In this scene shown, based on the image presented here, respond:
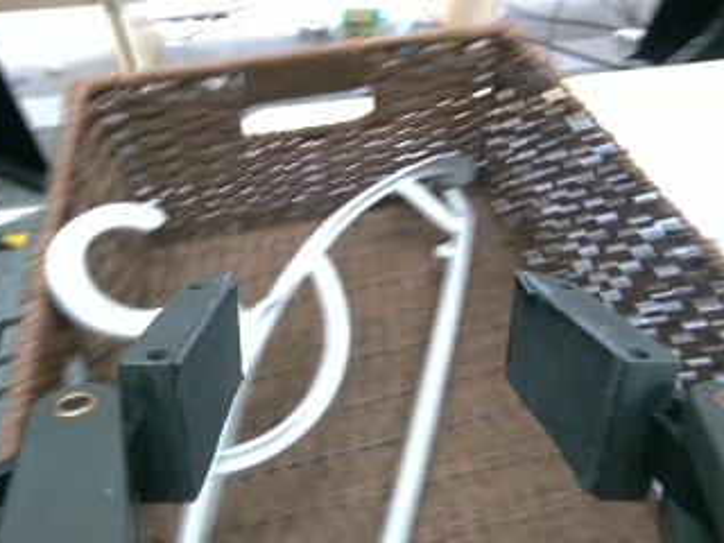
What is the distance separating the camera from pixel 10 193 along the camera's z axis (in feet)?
4.180

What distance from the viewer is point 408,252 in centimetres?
34.1

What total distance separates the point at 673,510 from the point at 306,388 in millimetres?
227

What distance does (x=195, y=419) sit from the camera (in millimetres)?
75

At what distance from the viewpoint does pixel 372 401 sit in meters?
0.272

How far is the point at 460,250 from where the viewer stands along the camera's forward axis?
31.5 centimetres

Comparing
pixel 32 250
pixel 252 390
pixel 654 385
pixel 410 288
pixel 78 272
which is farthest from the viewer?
pixel 32 250

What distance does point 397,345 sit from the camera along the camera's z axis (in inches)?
11.61

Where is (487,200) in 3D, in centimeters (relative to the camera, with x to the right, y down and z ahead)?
(9.2, -5.3, 36.7)

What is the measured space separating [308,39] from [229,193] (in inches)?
74.62

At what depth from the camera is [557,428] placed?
0.287 ft

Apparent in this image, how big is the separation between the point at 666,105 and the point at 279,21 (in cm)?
196.3

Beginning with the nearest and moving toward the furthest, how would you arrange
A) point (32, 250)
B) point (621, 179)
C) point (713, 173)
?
point (621, 179)
point (713, 173)
point (32, 250)

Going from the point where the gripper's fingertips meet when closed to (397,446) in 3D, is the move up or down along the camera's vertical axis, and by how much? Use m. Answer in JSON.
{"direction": "down", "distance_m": 0.084}

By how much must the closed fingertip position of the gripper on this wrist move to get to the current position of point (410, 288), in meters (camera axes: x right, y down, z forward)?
(0.027, 0.003, 0.208)

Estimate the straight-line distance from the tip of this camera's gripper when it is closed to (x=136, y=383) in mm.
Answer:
58

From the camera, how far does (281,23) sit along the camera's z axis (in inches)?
82.55

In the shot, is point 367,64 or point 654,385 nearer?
point 654,385

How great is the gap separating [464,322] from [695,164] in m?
0.286

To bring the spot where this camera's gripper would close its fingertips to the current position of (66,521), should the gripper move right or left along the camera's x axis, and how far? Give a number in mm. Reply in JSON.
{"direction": "left", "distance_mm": 33}

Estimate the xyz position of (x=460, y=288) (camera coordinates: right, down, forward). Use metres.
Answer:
(0.060, 0.010, 0.303)

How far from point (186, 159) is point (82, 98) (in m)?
0.071

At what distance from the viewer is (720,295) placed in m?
0.192

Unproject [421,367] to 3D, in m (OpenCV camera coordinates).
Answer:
(0.034, 0.056, 0.286)

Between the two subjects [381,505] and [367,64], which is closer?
[381,505]

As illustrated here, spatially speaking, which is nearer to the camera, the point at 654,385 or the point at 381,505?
the point at 654,385

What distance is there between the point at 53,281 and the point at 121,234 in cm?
9.3
